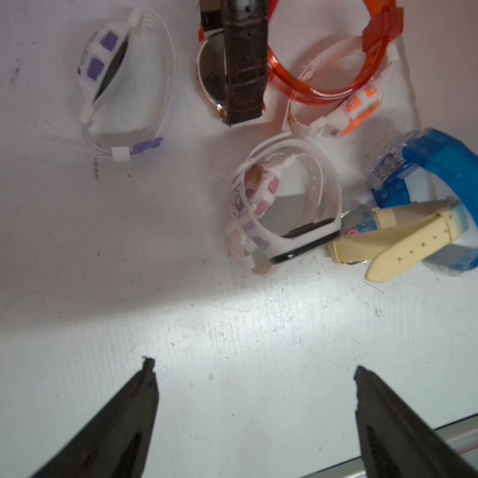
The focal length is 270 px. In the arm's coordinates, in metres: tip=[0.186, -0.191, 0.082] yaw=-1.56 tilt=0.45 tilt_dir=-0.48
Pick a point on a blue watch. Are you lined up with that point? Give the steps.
Blue watch: pixel (428, 150)
Spot straight below the gripper: (226, 313)
Offset right in the image ≈ 0.097 m
Offset up in the image ≈ 0.087 m
Image right, in the arm's axes = (cos(yaw), sin(yaw)) = (cos(-1.56), sin(-1.56)) = (0.011, -1.000)
Image up, in the arm's axes = (-sin(yaw), cos(yaw)) = (1.000, 0.011)
Move = offset right * image right + offset up * image up = 0.097 * (0.011, -1.000) + 0.087 * (1.000, 0.011) = (0.088, -0.096) m
Target = tip + move = (0.186, -0.191) + (0.088, -0.096) = (0.274, -0.287) m
Distance to move = sqrt(0.088^2 + (-0.096)^2) = 0.130 m
Lined up (within 0.02 m)? 0.130 >= 0.02, so no
